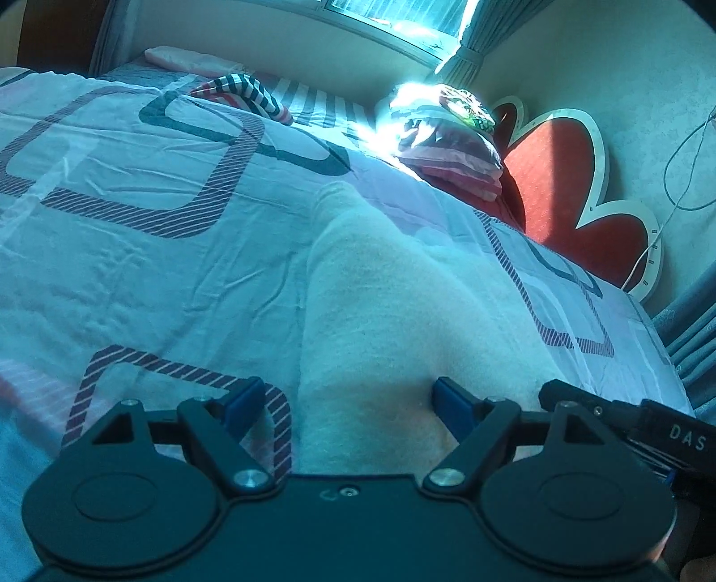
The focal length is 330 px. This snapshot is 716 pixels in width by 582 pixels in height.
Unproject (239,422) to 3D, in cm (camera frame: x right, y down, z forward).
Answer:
(-4.3, 4.5, 11.7)

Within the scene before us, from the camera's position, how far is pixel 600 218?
0.918 metres

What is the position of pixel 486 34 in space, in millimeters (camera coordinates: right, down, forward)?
(727, -1445, 1241)

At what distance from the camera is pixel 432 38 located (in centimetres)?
154.9

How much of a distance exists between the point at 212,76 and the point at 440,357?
156.7 cm

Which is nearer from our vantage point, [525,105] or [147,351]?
[147,351]

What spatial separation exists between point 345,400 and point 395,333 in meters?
0.039

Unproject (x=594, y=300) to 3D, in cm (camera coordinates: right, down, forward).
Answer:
(44.3, -0.6, 49.0)

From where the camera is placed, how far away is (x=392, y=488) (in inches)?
2.30

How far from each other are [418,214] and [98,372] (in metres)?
0.329

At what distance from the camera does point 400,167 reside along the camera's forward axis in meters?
1.170

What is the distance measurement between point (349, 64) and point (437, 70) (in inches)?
19.04

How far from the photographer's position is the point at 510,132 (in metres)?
1.437

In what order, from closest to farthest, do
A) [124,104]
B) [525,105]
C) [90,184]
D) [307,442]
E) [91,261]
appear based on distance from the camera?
[307,442] → [91,261] → [90,184] → [124,104] → [525,105]

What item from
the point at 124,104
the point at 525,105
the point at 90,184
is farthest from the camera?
the point at 525,105

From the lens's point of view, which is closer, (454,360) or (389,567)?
(389,567)

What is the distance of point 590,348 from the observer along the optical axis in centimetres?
36.2

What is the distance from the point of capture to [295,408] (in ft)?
0.533

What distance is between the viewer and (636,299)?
0.680m

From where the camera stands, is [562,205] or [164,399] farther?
[562,205]

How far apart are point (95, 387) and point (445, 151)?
1316mm

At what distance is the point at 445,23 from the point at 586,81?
2.855ft

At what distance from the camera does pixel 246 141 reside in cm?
30.7
